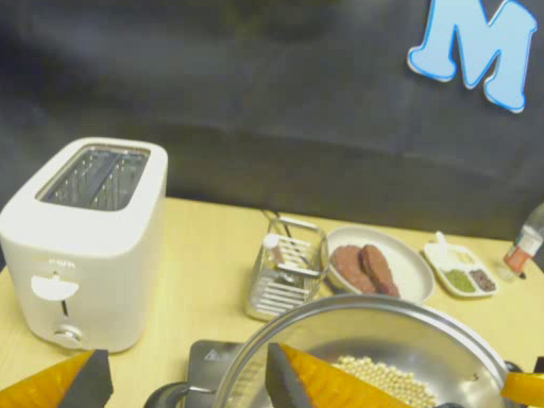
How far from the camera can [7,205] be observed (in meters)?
0.218

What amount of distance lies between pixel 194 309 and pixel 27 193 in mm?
264

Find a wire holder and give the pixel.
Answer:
(286, 276)

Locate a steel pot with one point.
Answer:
(396, 340)

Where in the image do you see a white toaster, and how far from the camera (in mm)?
(83, 244), 215 mm

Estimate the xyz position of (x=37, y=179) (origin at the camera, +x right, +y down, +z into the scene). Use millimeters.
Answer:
(-217, -28, 263)

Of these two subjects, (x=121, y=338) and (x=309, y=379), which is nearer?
(x=309, y=379)

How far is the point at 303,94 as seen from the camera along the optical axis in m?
0.558

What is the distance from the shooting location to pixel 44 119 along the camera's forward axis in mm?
475

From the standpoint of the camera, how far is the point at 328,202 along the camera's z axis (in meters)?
0.689

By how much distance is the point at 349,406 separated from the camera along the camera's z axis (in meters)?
0.095

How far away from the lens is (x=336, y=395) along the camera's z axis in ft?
0.338

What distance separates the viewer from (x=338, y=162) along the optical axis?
2.101 feet

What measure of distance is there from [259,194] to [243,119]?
0.172m

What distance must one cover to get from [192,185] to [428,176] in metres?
0.504

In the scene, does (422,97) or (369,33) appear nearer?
(369,33)

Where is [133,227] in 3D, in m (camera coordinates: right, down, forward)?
(-0.107, 0.021, 0.247)

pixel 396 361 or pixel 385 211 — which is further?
pixel 385 211

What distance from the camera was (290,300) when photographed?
41.4 centimetres

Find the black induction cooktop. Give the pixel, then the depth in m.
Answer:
(214, 363), 0.289 m

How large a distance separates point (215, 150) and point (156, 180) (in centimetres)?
26.8
